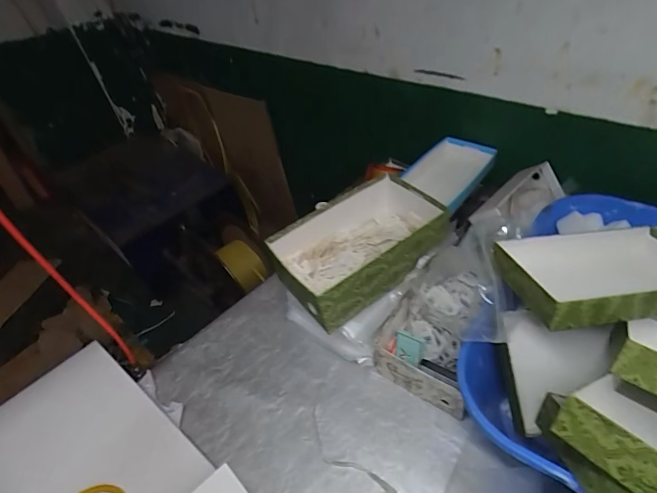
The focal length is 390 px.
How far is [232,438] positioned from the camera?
73.8cm

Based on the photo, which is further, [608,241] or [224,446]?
[224,446]

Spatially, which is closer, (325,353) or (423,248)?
(423,248)

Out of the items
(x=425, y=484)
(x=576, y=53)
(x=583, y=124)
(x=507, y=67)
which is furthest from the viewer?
(x=507, y=67)

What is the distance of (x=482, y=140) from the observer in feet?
3.37

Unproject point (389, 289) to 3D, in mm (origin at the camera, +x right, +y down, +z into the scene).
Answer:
(114, 80, 726)

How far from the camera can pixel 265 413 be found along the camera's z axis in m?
0.77

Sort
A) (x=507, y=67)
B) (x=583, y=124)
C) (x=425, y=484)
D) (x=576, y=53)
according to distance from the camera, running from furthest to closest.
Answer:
1. (x=507, y=67)
2. (x=583, y=124)
3. (x=576, y=53)
4. (x=425, y=484)

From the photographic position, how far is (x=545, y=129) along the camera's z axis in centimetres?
87.4

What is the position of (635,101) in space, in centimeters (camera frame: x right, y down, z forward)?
(59.3, -27.9, 72.0)

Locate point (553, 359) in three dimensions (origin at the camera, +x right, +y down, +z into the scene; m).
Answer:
(0.378, 0.190, 0.635)

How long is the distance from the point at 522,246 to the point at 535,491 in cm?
37.7

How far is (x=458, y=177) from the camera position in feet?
3.26

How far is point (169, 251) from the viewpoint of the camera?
1.92m

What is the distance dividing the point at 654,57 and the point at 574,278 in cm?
40.2

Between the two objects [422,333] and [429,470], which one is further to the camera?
[422,333]

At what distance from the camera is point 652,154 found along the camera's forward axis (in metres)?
0.77

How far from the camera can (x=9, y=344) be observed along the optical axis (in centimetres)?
205.7

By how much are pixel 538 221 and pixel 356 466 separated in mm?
596

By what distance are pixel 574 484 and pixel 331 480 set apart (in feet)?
1.22

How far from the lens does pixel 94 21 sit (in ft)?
7.34

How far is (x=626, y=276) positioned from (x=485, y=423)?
14.36 inches

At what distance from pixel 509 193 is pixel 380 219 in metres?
0.28
